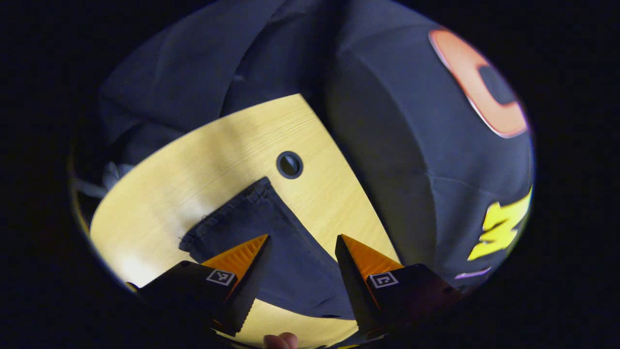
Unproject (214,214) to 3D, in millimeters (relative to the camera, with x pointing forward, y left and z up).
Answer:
(179, 131, -59)

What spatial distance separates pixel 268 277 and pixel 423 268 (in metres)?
0.228

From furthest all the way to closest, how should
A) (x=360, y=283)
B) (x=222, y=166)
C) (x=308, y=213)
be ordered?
(x=308, y=213), (x=222, y=166), (x=360, y=283)

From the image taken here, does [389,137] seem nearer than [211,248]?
No

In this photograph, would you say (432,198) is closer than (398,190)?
Yes

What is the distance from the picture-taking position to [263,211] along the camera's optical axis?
22.5 centimetres

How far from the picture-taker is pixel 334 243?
304 mm

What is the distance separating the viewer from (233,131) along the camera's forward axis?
0.748ft

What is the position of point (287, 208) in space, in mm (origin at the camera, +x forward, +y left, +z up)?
(250, 37, -58)

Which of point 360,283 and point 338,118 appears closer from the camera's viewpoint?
point 360,283

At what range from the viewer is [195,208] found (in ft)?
0.559

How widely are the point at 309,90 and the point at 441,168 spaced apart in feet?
1.205

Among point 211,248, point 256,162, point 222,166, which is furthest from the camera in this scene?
point 256,162

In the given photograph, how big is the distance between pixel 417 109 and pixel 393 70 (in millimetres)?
91

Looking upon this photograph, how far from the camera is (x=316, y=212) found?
0.293 metres

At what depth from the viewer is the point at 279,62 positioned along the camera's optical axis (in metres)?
0.307

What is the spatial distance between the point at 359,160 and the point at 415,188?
0.160 metres

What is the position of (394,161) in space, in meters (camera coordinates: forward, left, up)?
(0.300, -0.183, 0.039)

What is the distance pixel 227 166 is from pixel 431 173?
1.252ft

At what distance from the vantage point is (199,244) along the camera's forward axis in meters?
0.152

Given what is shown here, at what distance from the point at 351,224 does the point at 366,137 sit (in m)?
0.230

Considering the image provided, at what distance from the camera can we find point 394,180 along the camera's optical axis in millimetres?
329

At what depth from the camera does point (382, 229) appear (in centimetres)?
42.8
